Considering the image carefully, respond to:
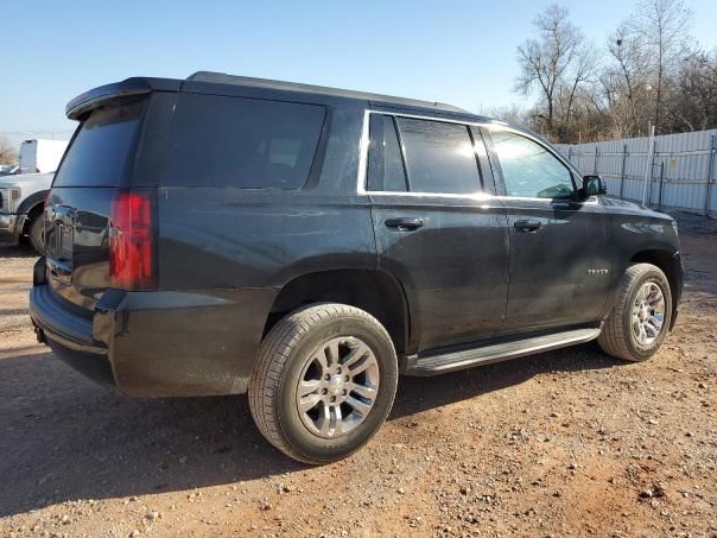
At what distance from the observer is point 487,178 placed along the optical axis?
3.77 metres

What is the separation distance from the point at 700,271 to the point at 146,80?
29.5 ft

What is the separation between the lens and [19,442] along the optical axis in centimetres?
331

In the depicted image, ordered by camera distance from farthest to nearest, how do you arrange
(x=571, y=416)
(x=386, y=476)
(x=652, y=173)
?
(x=652, y=173) > (x=571, y=416) > (x=386, y=476)

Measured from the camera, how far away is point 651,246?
184 inches

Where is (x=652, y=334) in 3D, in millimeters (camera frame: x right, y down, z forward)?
(2384, 529, 4763)

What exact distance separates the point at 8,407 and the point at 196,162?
2.29 meters

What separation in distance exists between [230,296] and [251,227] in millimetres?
337

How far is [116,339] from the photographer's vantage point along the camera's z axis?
2.55m

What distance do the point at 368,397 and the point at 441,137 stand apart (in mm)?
1653

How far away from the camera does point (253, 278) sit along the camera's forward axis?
9.08ft

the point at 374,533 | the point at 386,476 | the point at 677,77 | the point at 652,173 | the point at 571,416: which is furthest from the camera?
the point at 677,77

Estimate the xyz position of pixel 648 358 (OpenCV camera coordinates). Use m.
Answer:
(2.34, 0.72, 4.73)

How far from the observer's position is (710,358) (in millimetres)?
4769

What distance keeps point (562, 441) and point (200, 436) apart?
81.4 inches

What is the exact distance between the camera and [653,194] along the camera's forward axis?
2042cm

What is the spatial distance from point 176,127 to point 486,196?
1.93 metres

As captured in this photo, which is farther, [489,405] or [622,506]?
[489,405]

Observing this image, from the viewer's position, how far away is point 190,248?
2625 mm

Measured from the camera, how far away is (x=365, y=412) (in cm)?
313

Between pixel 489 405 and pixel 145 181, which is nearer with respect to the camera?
pixel 145 181

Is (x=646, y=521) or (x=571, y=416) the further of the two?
(x=571, y=416)

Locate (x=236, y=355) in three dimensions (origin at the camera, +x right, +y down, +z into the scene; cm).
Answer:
(-58, 41, 279)
